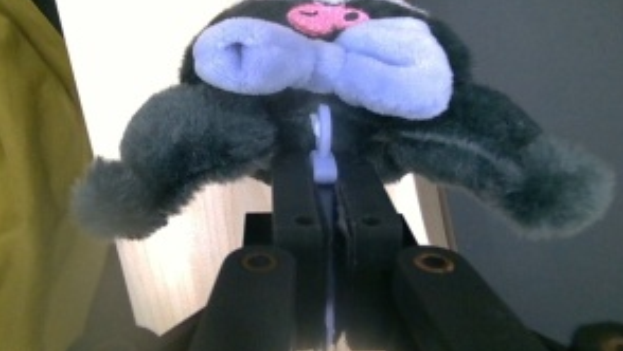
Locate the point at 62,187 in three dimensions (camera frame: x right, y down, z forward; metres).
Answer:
(-0.154, 0.007, 0.274)

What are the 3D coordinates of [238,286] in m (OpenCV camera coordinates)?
(-0.010, 0.016, 0.065)

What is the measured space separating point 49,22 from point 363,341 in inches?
11.36

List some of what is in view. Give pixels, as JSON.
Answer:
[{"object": "plush toy", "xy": [321, 66]}]

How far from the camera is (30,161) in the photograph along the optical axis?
257 mm

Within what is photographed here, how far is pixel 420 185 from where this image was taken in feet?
0.68

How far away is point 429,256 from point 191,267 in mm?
170

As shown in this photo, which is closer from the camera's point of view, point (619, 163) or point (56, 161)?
point (619, 163)

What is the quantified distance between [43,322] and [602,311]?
32.3 cm

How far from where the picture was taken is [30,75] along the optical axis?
10.09 inches

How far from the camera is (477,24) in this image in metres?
0.19

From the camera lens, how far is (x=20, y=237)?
264 millimetres

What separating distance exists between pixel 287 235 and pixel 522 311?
0.574 ft

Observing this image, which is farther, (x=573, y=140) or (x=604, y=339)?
(x=573, y=140)

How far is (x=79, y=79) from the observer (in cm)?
20.7

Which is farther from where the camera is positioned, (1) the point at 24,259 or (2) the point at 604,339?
(1) the point at 24,259

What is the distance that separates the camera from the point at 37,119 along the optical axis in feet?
0.85

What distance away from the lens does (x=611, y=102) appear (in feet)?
0.63
